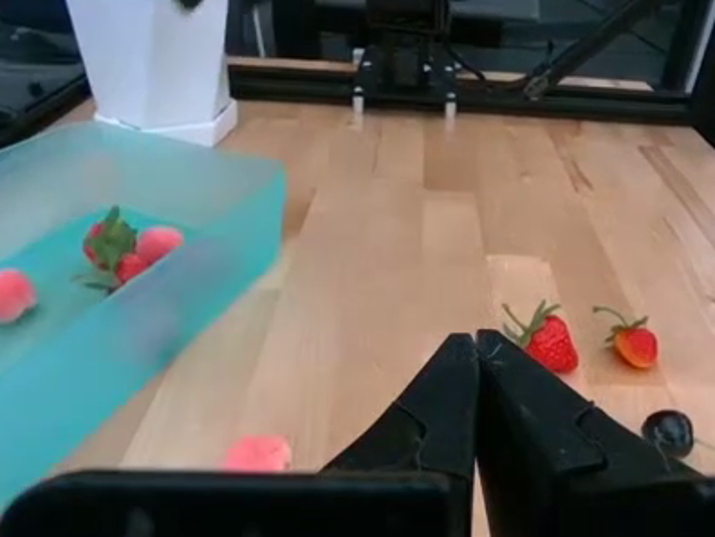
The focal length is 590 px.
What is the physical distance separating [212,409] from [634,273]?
12.09 inches

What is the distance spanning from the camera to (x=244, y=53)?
1007mm

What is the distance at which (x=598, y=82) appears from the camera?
72.8 cm

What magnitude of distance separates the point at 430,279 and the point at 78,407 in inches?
8.93

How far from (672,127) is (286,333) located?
566 mm

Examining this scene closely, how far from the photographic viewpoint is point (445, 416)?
70mm

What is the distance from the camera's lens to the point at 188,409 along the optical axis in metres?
0.317

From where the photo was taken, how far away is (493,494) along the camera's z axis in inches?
3.32

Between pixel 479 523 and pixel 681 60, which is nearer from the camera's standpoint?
pixel 479 523

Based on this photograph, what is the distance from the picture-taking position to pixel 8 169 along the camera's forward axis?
1.435ft

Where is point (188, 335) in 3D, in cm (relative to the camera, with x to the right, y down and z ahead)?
(-9.8, 3.9, 35.7)

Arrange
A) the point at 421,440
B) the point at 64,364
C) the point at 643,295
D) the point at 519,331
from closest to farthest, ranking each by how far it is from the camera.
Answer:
1. the point at 421,440
2. the point at 64,364
3. the point at 519,331
4. the point at 643,295

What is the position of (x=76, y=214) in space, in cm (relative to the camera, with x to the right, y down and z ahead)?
(-21.8, -4.3, 48.1)

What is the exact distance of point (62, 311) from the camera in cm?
38.3

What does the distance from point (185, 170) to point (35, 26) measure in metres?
3.619

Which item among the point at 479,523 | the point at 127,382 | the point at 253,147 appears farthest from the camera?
the point at 253,147

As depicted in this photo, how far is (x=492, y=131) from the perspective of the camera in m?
0.646

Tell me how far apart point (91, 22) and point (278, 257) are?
0.278 m

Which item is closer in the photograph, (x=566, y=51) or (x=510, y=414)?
(x=510, y=414)

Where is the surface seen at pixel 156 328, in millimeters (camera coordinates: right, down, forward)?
(-107, 32, 326)

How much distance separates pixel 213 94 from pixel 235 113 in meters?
0.054

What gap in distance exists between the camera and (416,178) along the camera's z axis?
54.6 cm

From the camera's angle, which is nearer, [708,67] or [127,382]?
[127,382]
